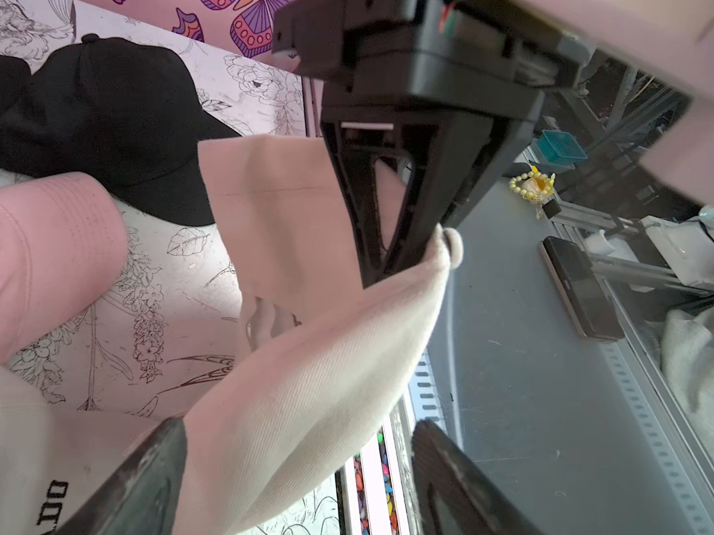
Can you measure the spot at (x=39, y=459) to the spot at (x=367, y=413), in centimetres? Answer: Estimated: 20.4 centimetres.
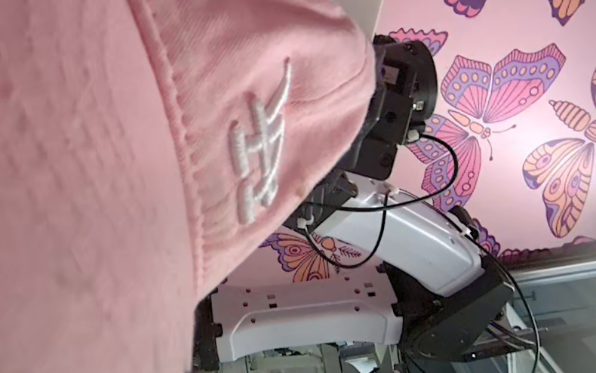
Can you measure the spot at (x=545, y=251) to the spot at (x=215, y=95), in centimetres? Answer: Estimated: 100.3 centimetres.
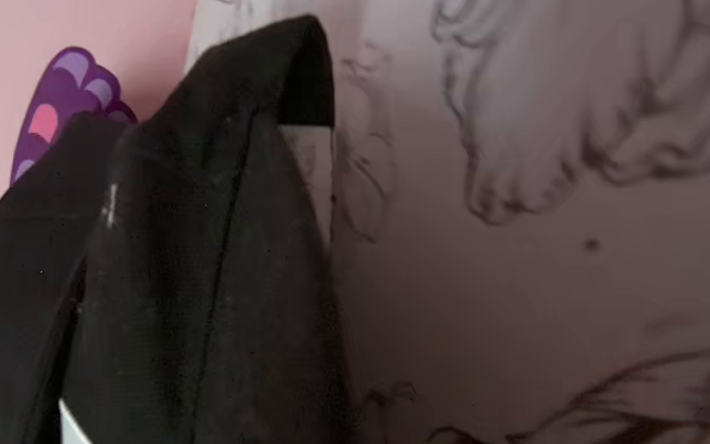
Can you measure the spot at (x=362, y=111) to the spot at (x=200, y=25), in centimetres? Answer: Estimated: 14.7 centimetres.
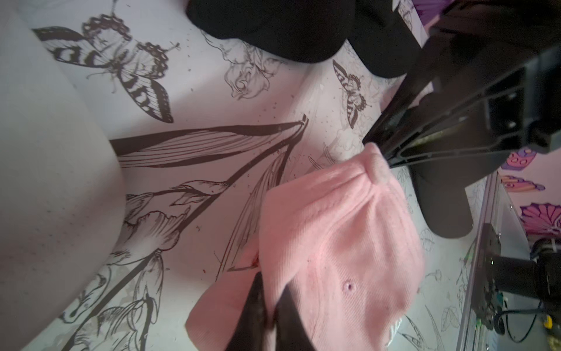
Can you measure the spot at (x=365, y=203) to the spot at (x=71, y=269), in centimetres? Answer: Estimated: 16.3 centimetres.
